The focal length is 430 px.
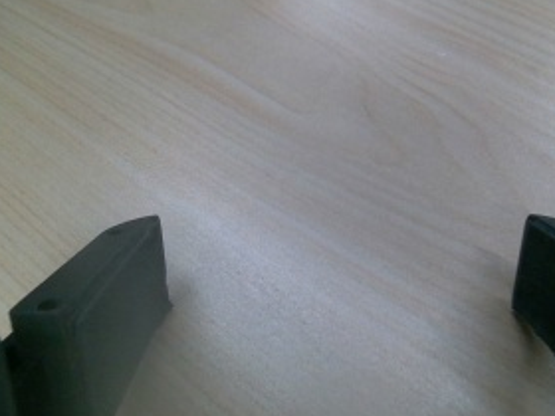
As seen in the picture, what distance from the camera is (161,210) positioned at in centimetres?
11.6

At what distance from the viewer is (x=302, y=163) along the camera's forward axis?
0.12 meters

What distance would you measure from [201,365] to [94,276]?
4.1 centimetres

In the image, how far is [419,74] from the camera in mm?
135

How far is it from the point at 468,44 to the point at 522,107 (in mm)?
30

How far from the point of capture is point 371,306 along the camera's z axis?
0.10 meters

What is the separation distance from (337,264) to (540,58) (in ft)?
0.33

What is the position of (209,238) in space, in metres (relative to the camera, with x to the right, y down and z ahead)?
(-0.017, 0.008, 0.111)

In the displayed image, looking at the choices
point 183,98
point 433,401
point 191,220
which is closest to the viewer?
point 433,401

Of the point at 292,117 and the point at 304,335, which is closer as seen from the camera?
the point at 304,335

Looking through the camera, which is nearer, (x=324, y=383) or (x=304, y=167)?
(x=324, y=383)

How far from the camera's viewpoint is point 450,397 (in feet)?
0.29

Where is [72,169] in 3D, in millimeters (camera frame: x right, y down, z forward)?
(-57, -11, 124)

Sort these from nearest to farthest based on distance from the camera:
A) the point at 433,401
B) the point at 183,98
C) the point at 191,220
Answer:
the point at 433,401 < the point at 191,220 < the point at 183,98

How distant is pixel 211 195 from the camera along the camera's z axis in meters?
0.12

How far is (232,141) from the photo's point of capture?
12.5 cm

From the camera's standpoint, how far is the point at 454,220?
109mm

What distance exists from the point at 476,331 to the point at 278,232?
5.3 centimetres

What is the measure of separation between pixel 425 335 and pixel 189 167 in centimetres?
7.5

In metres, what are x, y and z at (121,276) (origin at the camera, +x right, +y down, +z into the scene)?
(-0.024, 0.011, 0.069)

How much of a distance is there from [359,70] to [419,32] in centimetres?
2.8

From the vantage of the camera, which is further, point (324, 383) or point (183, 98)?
point (183, 98)

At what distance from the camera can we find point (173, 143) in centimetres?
12.6
